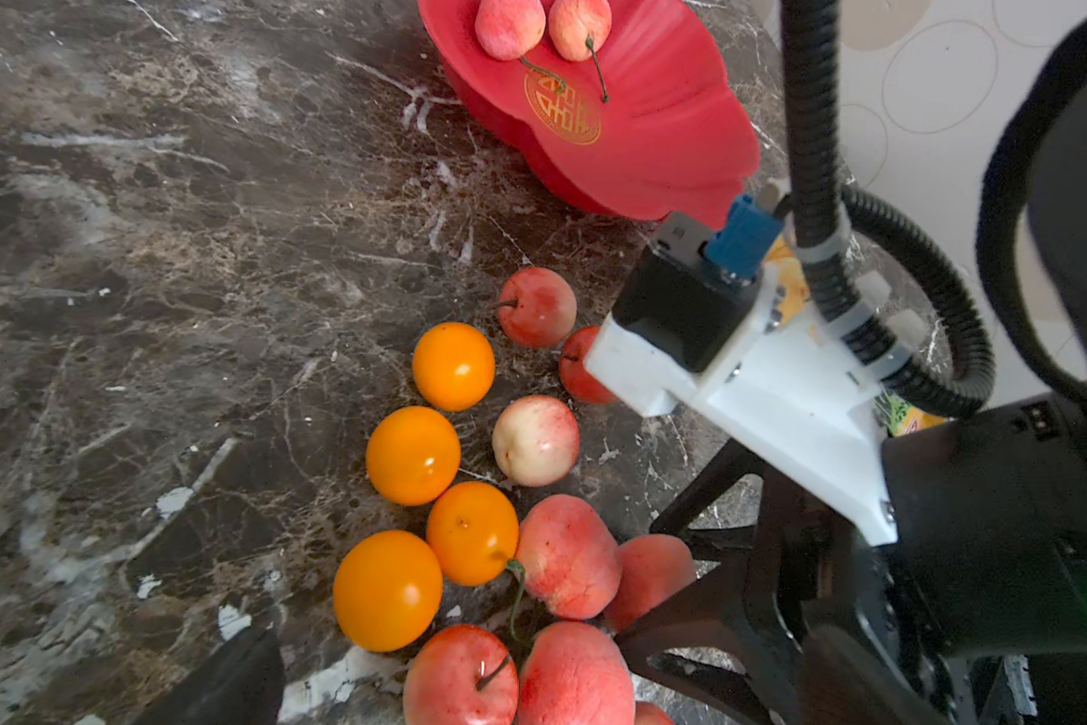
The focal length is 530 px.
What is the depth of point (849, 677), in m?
0.081
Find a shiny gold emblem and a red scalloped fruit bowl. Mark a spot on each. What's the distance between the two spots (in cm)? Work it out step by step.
Shiny gold emblem: pixel (558, 104), depth: about 34.6 cm
Red scalloped fruit bowl: pixel (657, 153), depth: about 37.6 cm
Gap across the image: about 7.5 cm
Depth gap = 37.6 - 34.6 = 3.0 cm
Total distance = sqrt(gap across the image^2 + depth gap^2) = sqrt(7.5^2 + 3.0^2) = 8.1 cm
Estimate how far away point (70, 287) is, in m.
0.171
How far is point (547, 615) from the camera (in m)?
0.211
